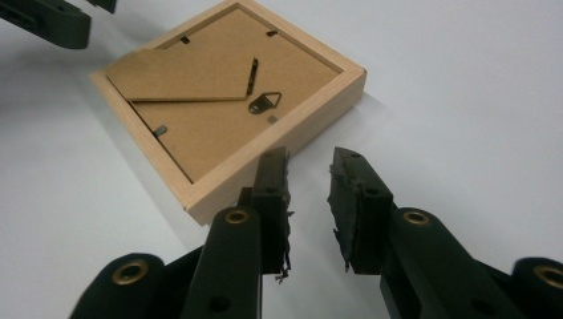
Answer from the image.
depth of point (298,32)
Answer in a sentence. The camera is separated from point (298,32) by 179 mm.
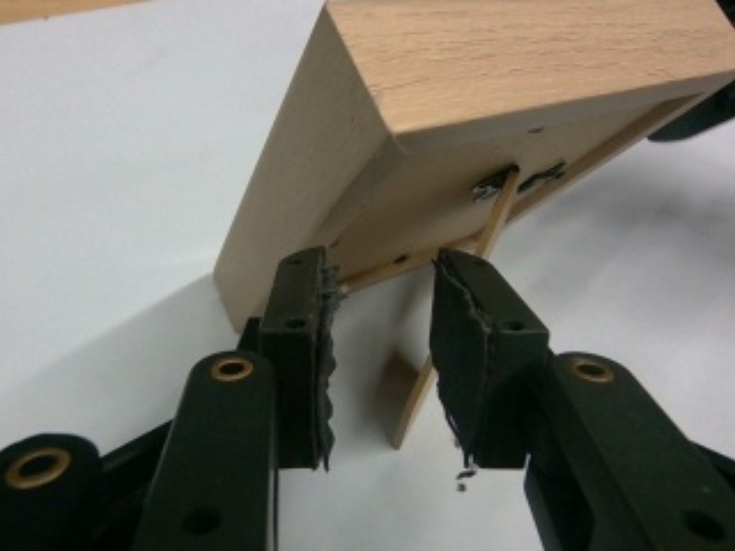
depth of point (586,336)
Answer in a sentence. The camera is separated from point (586,336) by 212 mm.
